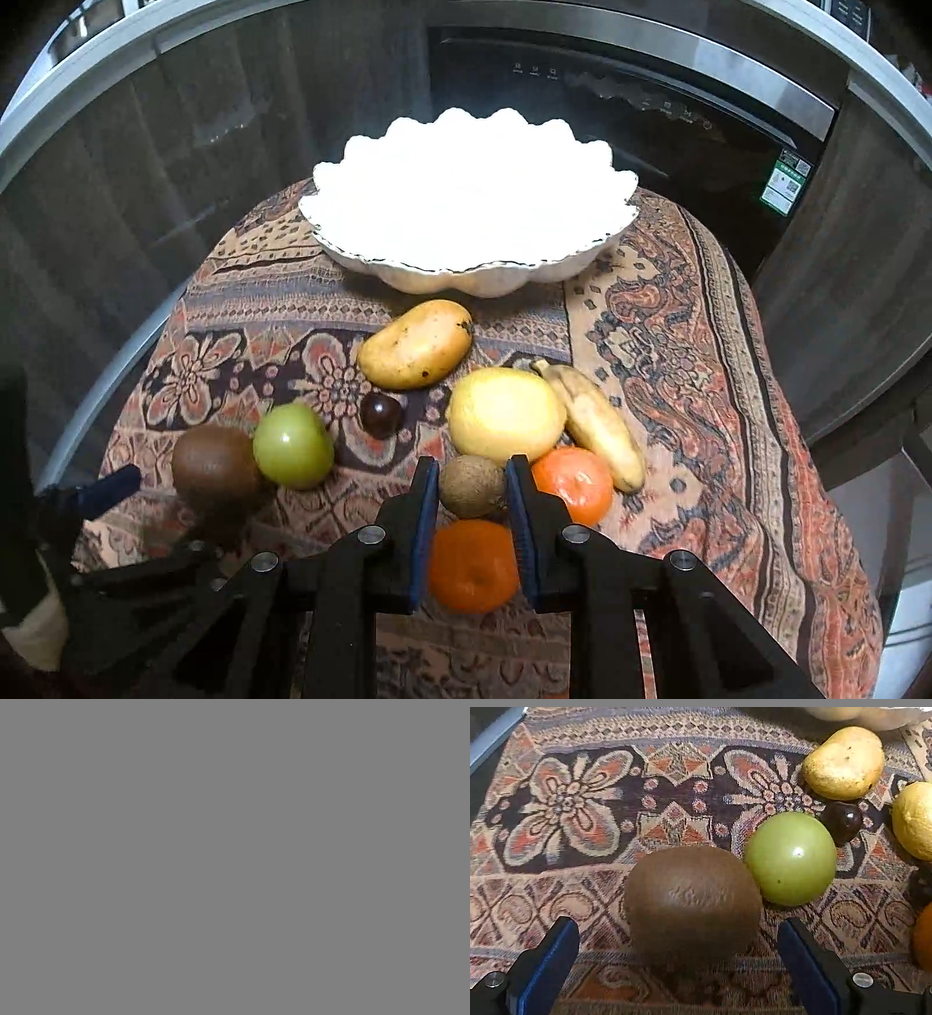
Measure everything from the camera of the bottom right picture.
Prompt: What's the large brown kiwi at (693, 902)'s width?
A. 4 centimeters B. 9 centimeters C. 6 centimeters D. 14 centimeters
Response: C

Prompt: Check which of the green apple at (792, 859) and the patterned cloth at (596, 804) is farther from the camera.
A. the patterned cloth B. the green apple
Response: A

